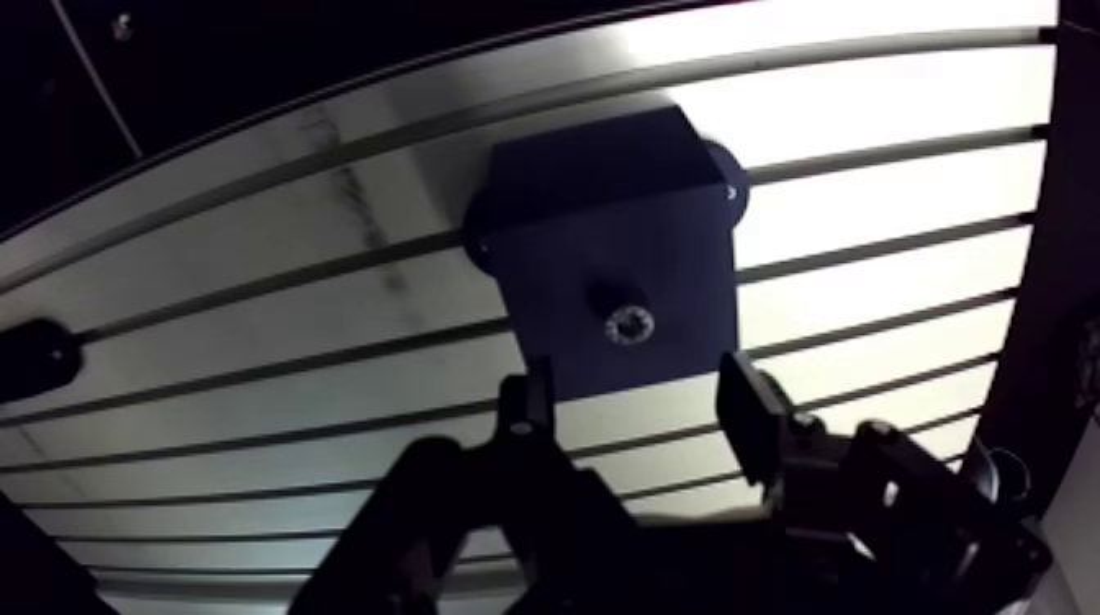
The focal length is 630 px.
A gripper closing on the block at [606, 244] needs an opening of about 7 cm.
